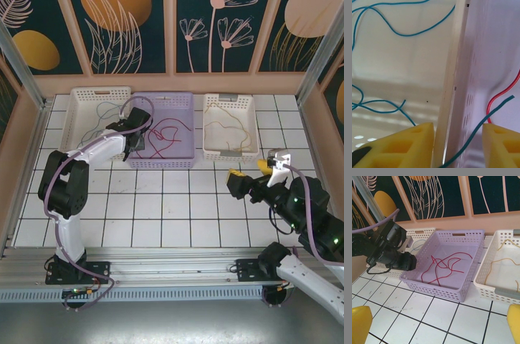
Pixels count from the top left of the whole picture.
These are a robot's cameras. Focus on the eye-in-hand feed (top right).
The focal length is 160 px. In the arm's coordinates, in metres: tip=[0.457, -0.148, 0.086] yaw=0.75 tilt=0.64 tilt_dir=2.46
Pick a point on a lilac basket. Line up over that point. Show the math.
Lilac basket: at (516, 16)
Going straight down, the gripper lands at: (457, 130)
Error right in the picture ≈ 0.058 m
Error up in the picture ≈ 0.108 m
Picture right, in the arm's axes = (cos(yaw), sin(yaw)) = (cos(0.75), sin(0.75)) = (0.732, 0.682)
Picture up, in the arm's axes = (-sin(yaw), cos(yaw)) = (-0.682, 0.732)
Move = error right · picture right + error up · picture up = 0.058 · (0.732, 0.682) + 0.108 · (-0.682, 0.732) = (-0.031, 0.119) m
New position = tip + move = (0.457, -0.148) + (-0.031, 0.119) = (0.426, -0.029) m
Length of the move = √((-0.031)² + 0.119²) = 0.123 m
Lined up to begin with (within 0.02 m)? 0.123 ≥ 0.02, so no
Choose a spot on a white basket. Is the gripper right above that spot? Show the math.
White basket: at (408, 56)
Going straight down, the gripper lands at: (457, 130)
Error right in the picture ≈ -0.065 m
Error up in the picture ≈ 0.068 m
Picture right, in the arm's axes = (cos(yaw), sin(yaw)) = (cos(0.75), sin(0.75)) = (0.732, 0.682)
Picture up, in the arm's axes = (-sin(yaw), cos(yaw)) = (-0.682, 0.732)
Move = error right · picture right + error up · picture up = -0.065 · (0.732, 0.682) + 0.068 · (-0.682, 0.732) = (-0.094, 0.005) m
New position = tip + move = (0.457, -0.148) + (-0.094, 0.005) = (0.363, -0.143) m
Length of the move = √((-0.094)² + 0.005²) = 0.094 m
Lined up (within 0.02 m)? 0.094 ≥ 0.02, so no
